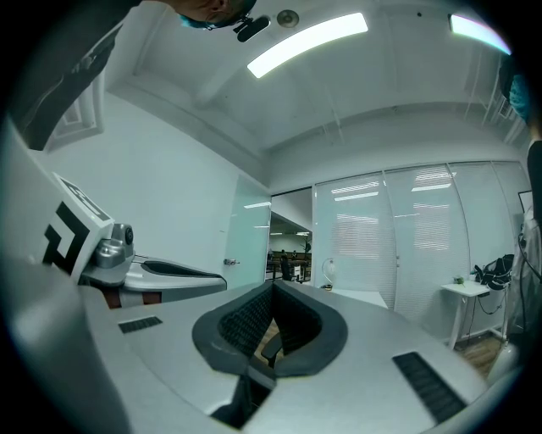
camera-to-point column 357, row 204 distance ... 1.55 meters
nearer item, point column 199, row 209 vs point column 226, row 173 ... point column 199, row 209
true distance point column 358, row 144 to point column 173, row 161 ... 2.64 meters
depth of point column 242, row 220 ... 2.01 meters
